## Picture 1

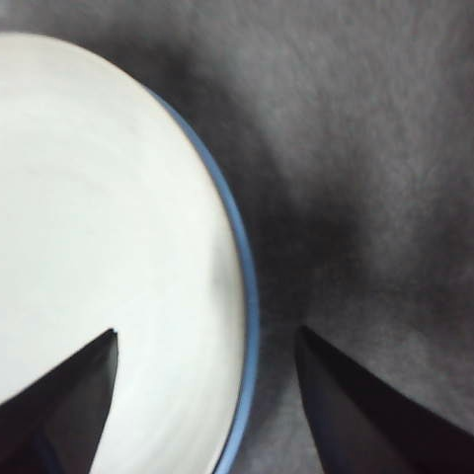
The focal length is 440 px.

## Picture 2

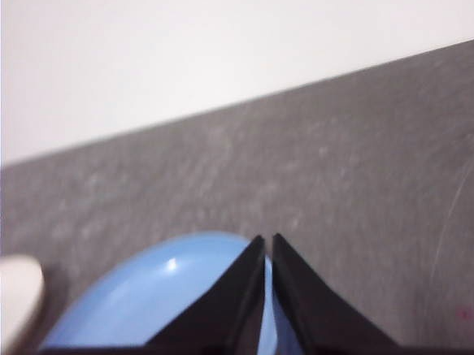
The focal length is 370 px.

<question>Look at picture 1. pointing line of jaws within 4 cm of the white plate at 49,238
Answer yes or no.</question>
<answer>no</answer>
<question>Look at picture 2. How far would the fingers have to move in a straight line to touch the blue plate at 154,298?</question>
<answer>It measures 24.3 cm.</answer>
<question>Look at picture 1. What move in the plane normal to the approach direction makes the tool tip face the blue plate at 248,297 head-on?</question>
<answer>Shift 1.2 cm to the right and 0.7 cm up.</answer>
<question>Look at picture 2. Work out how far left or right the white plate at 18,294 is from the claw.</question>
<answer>I'd say 26.4 cm to the left.</answer>
